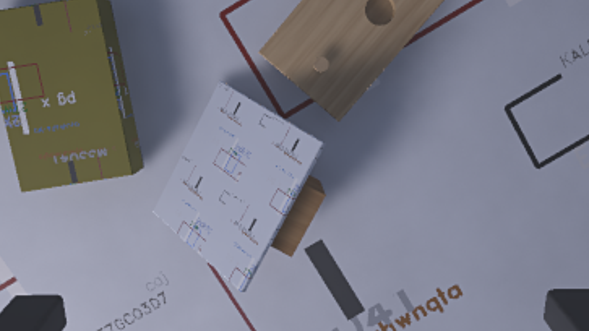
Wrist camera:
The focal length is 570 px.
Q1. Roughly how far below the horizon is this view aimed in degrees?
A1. 81

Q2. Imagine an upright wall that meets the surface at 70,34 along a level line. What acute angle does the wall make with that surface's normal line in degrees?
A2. 0

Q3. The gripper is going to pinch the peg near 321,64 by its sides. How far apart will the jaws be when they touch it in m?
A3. 0.009

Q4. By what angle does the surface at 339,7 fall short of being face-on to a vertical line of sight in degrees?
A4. 0

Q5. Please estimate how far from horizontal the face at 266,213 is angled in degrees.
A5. 41

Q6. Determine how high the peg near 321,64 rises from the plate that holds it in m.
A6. 0.006

